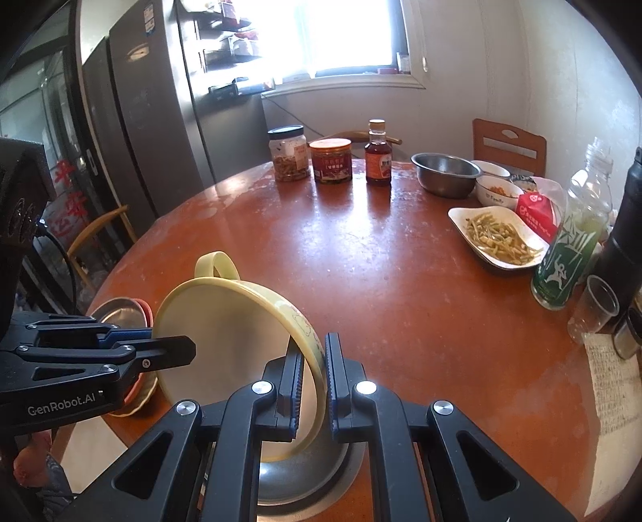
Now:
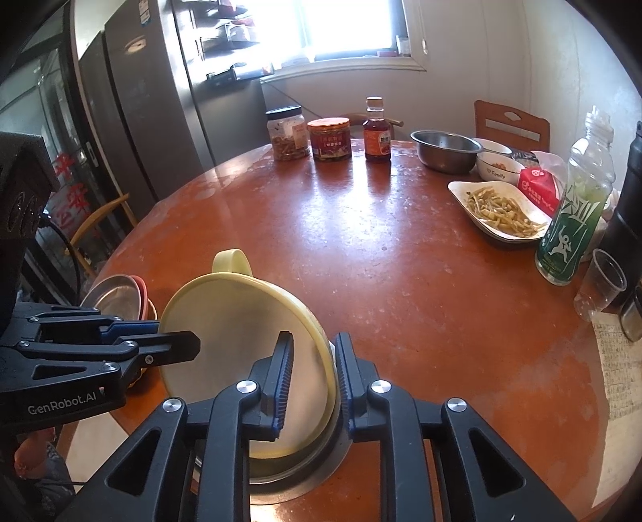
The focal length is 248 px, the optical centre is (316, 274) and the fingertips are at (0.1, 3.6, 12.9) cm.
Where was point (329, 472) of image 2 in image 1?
[339, 495]
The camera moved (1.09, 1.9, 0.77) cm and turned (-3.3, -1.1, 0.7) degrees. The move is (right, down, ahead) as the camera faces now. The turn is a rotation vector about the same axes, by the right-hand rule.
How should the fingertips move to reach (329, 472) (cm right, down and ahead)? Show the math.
Match in image 1: (339, 495)
Lens distortion: too large to triangulate
Depth by eye ≈ 11.1 cm
Right of the camera ≈ 0.8 cm
Down from the camera ≈ 11.6 cm
Offset = (right, down, depth) - fingertips = (0.8, 11.6, 11.1) - (0.1, 3.6, 12.9) = (0.7, 8.0, -1.8) cm
Between the fingers? no
